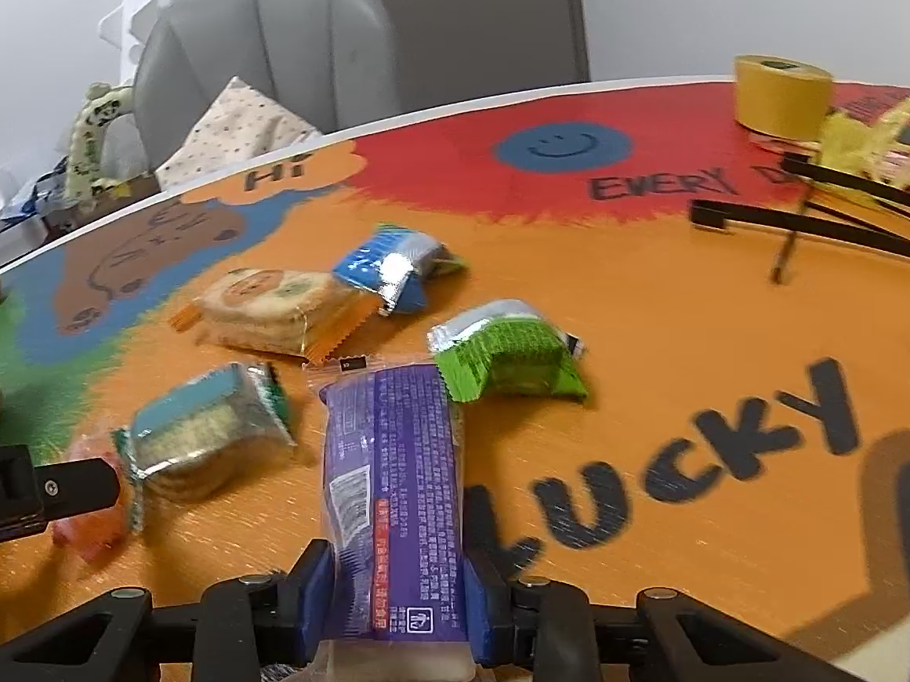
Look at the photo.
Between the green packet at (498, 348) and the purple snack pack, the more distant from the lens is the green packet.
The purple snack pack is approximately 33 millimeters in width.
